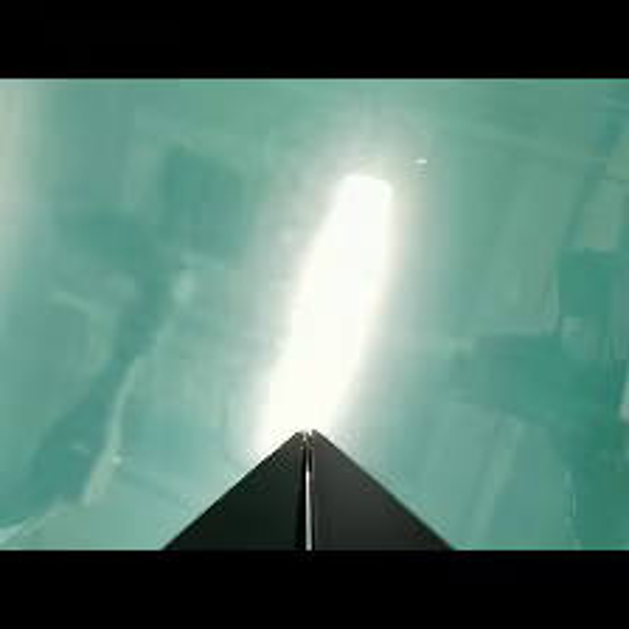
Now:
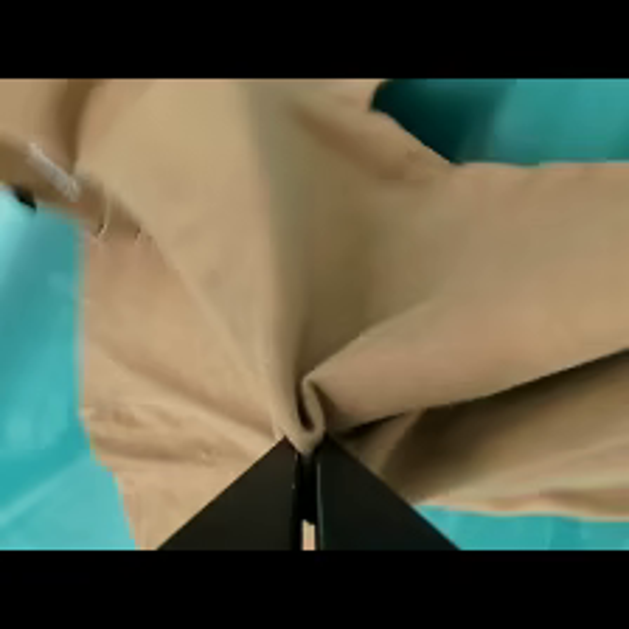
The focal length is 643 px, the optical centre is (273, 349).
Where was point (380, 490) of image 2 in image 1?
on the gripper
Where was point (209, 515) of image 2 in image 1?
on the gripper
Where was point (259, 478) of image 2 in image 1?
on the gripper
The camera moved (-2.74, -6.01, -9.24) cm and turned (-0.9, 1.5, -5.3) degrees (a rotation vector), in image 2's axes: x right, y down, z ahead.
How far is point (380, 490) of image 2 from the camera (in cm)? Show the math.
In image 1: it moves with the camera, so can't triangulate
Depth by eye ≈ 12.8 cm
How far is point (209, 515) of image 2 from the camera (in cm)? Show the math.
In image 1: it moves with the camera, so can't triangulate
Depth by eye ≈ 11.6 cm
